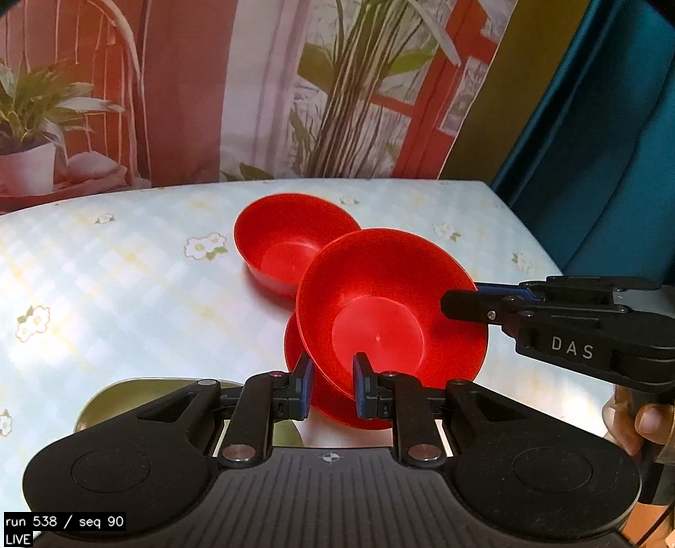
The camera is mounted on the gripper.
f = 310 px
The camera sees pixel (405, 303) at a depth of 21.0 cm.
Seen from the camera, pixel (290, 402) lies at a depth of 9.4 cm.
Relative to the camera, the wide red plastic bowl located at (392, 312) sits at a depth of 20.7 cm.
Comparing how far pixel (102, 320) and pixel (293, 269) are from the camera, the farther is pixel (293, 269).
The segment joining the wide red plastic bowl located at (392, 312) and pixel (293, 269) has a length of 10.0 cm.
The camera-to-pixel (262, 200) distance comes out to 24.5 cm.
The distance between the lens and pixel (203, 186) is 32.4 cm.
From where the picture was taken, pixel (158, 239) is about 25.0 cm away.
